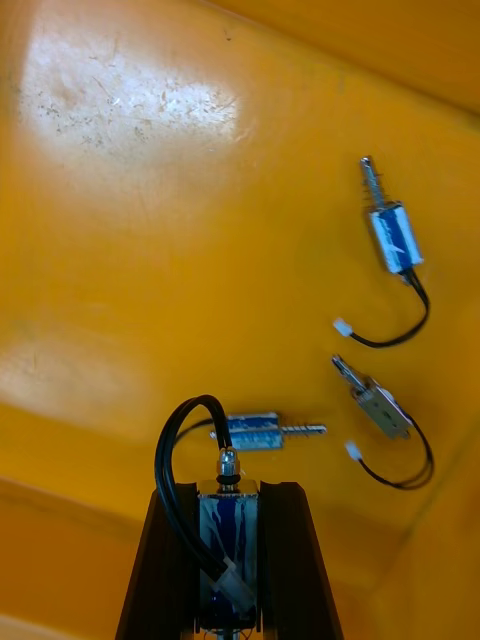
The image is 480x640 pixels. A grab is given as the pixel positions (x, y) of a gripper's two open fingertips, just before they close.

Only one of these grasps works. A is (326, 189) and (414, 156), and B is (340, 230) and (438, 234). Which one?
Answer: B

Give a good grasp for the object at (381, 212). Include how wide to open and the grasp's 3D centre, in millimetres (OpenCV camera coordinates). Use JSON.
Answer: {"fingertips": [[353, 259], [430, 225]], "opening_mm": 38, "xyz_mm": [76, -32, 185]}

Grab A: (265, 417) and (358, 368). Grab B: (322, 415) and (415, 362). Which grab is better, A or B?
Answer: B

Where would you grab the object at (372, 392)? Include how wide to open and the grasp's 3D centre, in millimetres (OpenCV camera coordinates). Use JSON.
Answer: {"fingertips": [[337, 408], [396, 366]], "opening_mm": 38, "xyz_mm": [71, 40, 204]}

